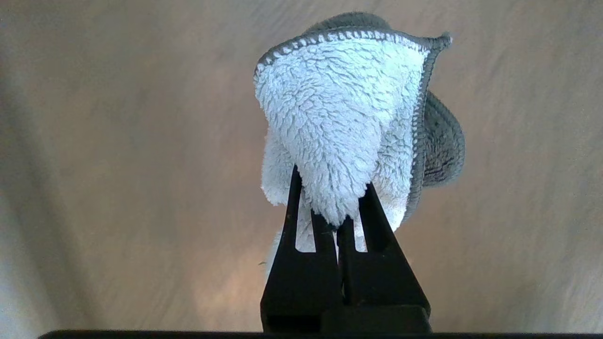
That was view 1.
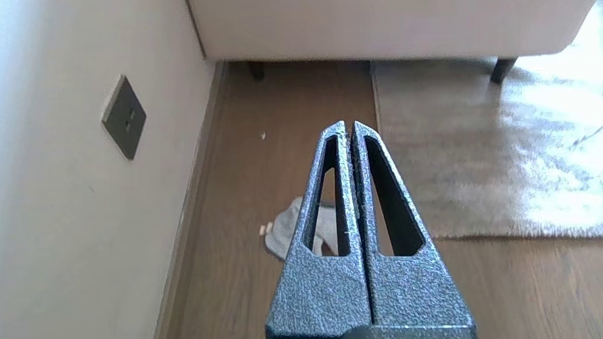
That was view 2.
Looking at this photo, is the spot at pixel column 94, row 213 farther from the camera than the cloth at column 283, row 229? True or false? False
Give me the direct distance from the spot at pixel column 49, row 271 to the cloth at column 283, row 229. 46.2cm
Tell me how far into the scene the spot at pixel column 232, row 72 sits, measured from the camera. 109.2cm
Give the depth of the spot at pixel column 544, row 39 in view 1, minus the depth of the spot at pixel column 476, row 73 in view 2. -75.2cm
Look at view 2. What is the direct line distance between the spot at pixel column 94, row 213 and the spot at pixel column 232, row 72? 70.0cm
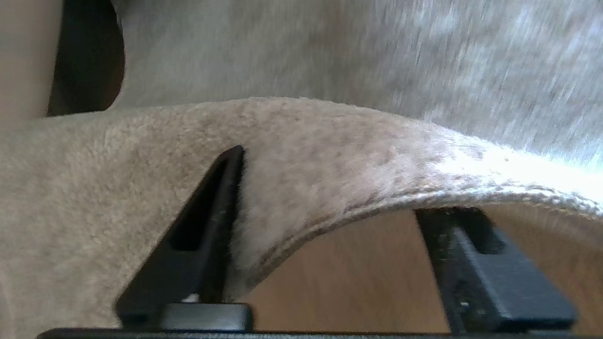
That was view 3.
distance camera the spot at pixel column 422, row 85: 20.4cm
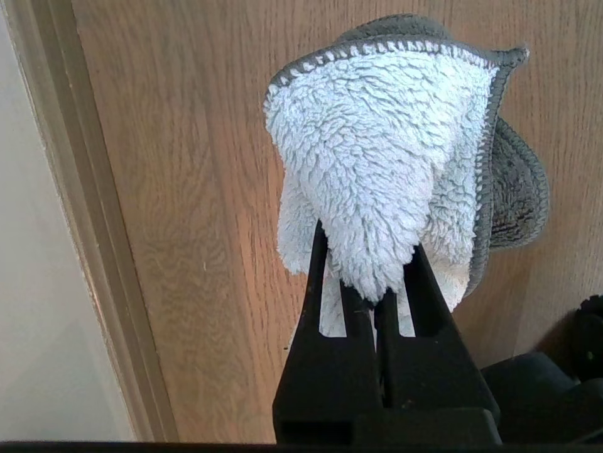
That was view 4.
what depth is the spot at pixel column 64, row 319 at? 42.6cm
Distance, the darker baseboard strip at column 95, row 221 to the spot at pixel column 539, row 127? 48.3cm
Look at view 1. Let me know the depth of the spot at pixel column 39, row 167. 31.8cm
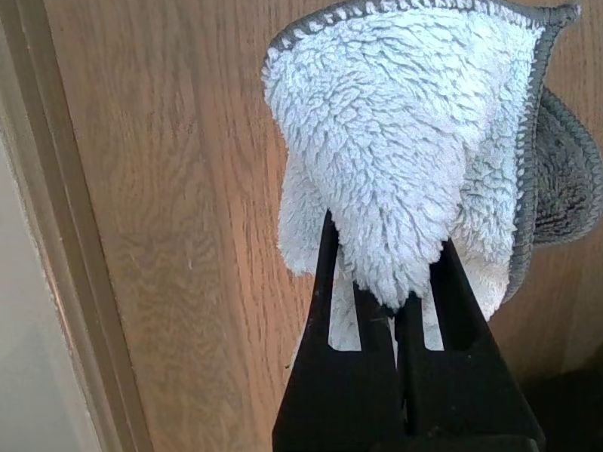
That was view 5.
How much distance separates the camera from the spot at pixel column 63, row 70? 44.4cm
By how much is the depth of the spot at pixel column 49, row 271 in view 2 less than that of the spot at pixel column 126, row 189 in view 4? 8.8cm
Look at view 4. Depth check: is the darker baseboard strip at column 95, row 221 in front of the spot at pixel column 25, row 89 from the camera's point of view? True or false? False
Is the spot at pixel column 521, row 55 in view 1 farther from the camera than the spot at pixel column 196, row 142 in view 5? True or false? False
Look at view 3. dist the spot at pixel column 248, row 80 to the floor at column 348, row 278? 20.8cm
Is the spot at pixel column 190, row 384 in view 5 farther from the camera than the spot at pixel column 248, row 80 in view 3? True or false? True
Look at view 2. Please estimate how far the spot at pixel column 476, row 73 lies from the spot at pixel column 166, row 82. 80.5cm
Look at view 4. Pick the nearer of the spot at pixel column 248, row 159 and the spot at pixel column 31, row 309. The spot at pixel column 31, row 309
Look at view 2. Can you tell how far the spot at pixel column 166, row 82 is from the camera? 68.0cm
